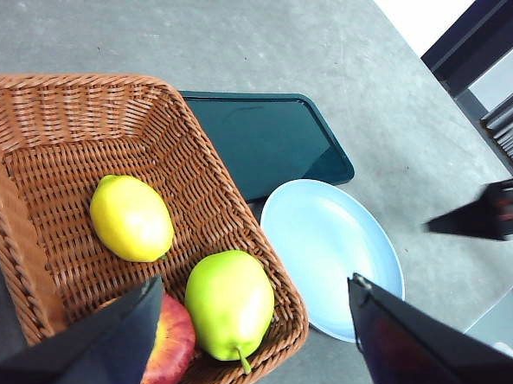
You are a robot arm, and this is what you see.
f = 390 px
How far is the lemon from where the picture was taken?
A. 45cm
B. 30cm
B
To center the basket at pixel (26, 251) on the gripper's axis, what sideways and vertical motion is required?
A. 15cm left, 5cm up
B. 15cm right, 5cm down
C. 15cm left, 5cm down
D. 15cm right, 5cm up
C
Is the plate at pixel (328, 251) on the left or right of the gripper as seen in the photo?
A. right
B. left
A
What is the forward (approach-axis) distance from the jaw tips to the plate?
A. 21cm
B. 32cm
B
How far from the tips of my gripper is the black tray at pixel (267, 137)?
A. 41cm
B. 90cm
A
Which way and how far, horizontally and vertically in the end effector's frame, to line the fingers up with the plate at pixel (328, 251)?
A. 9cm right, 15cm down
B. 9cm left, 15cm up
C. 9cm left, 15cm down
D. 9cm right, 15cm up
A
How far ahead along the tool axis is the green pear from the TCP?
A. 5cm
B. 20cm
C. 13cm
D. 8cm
C
